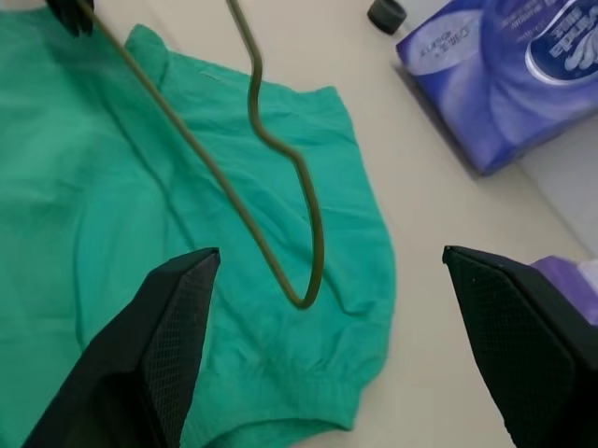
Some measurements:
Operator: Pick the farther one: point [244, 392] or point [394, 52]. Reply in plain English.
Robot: Between point [244, 392] and point [394, 52], the greater distance from the camera belongs to point [394, 52].
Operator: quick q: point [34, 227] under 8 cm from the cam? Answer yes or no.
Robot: no
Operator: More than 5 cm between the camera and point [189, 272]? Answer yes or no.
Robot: yes
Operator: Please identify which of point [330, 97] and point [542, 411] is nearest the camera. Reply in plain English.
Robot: From the camera's viewpoint, the closer of point [330, 97] and point [542, 411] is point [542, 411].
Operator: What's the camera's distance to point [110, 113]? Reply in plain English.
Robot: Looking through the camera, point [110, 113] is about 24.7 cm away.
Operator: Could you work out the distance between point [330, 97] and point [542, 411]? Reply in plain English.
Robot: Measured in 3D, the distance from point [330, 97] to point [542, 411] is 39.8 cm.
